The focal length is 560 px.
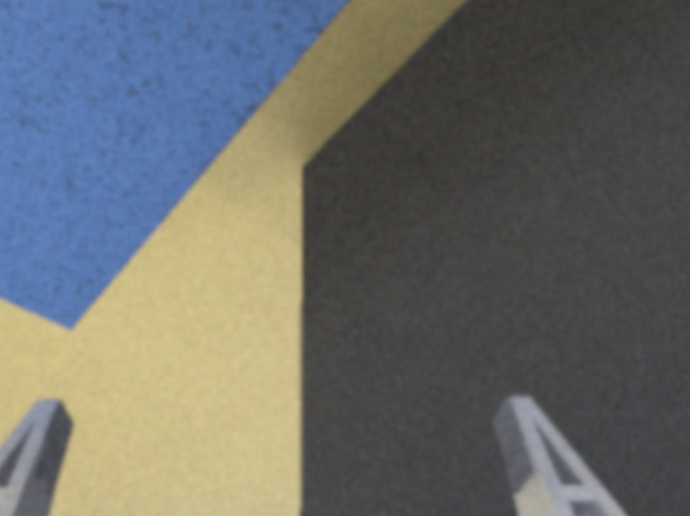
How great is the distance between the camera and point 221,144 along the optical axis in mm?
435

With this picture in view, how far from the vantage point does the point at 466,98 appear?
0.87 m

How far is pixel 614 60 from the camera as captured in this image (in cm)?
67.3

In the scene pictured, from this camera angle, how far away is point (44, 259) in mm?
503

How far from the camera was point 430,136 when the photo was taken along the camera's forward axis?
0.89 meters

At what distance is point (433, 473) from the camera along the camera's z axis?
55.8 cm

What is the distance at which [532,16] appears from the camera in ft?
2.77

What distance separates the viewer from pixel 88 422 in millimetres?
1907
